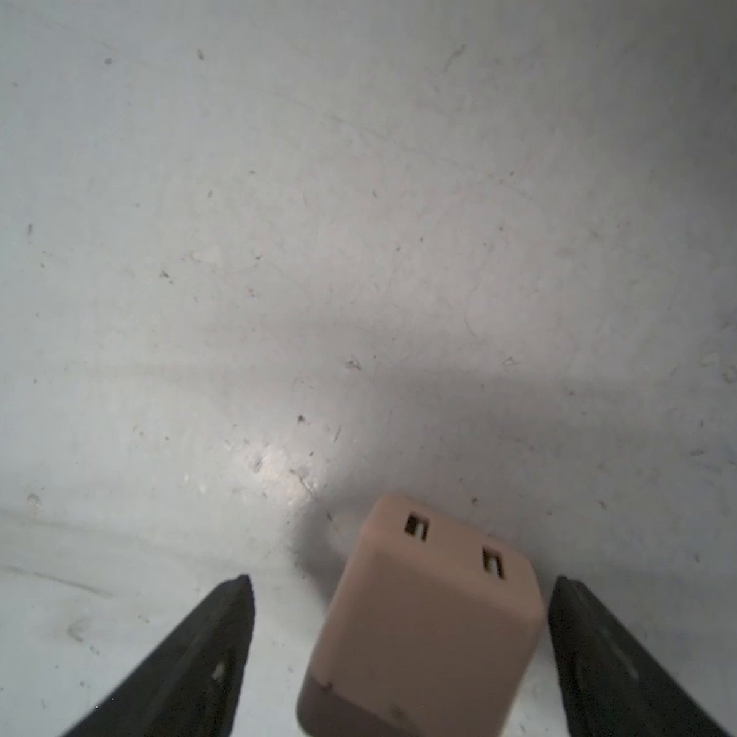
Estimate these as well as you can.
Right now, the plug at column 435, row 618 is 1.7 cm from the gripper tips.
